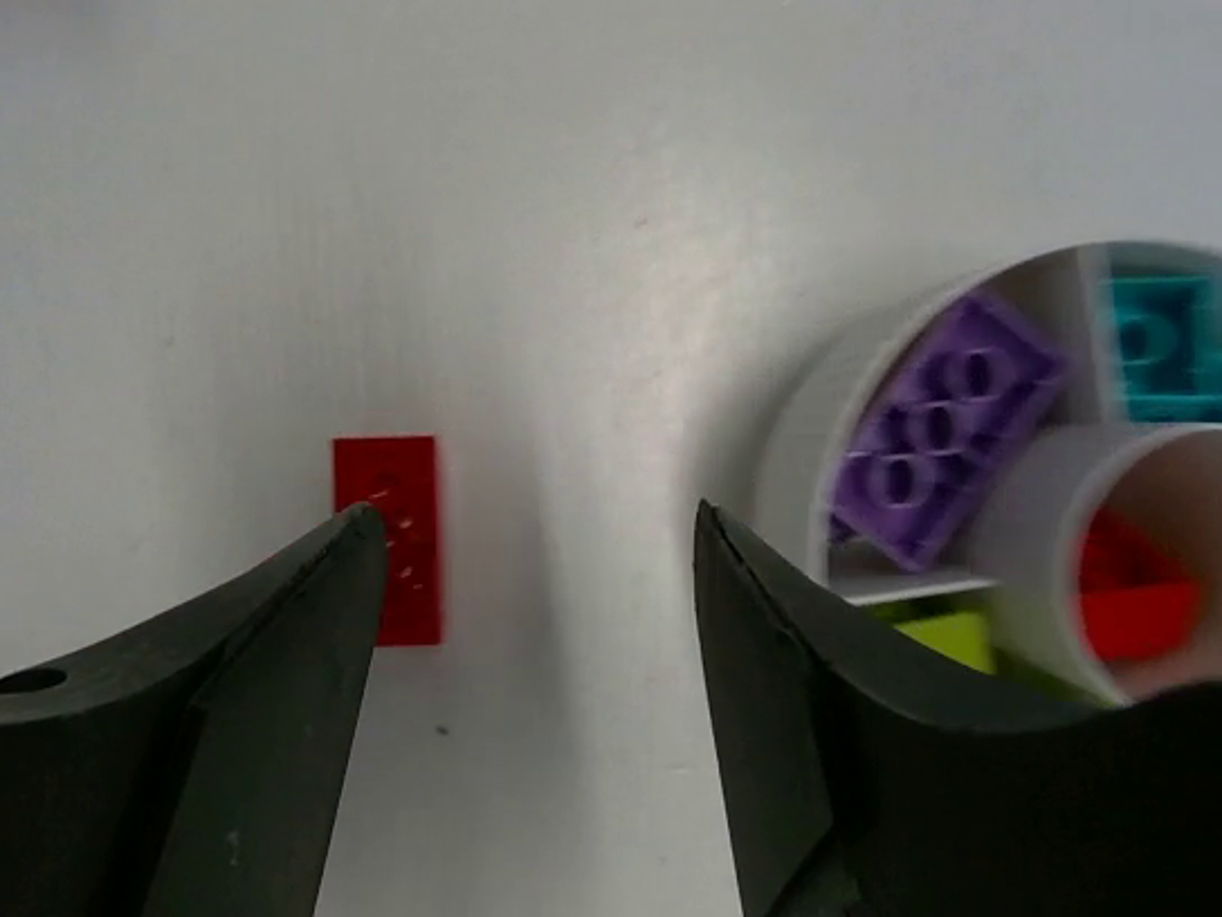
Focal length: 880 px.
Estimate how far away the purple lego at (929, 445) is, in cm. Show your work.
Real size ≈ 6.5 cm
Edge pixels: (861, 536), (1025, 319)
Size in pixels = √((1025 − 861)² + (536 − 319)²) = 272 px
Depth = focal length × real size / size in pixels = 880 × 6.5 / 272 = 21.0 cm
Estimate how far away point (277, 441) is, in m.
0.29
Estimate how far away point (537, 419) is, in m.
0.29
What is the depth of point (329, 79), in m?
0.29
